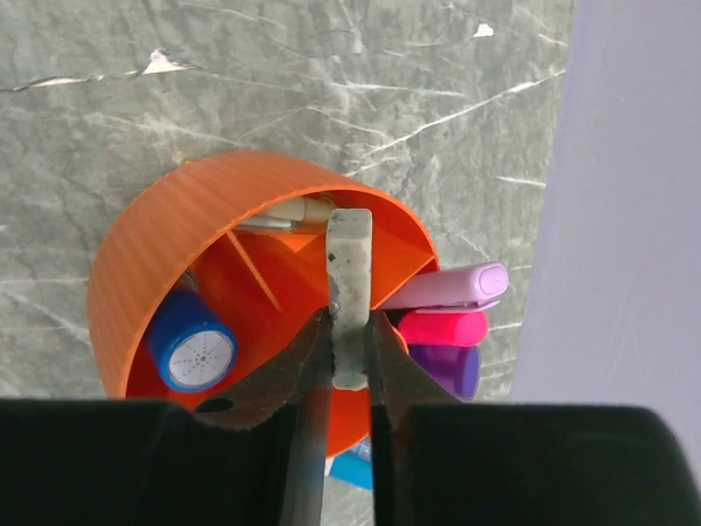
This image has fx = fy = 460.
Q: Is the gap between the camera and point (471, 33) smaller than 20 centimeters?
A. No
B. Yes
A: A. No
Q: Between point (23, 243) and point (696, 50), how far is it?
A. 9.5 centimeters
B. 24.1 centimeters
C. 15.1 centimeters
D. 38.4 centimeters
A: D. 38.4 centimeters
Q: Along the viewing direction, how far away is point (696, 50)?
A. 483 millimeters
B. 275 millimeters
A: B. 275 millimeters
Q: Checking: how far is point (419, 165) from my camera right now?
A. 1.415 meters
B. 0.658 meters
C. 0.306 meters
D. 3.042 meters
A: C. 0.306 meters
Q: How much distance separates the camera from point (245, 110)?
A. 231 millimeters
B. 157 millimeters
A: A. 231 millimeters
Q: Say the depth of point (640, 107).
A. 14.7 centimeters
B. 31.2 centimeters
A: B. 31.2 centimeters
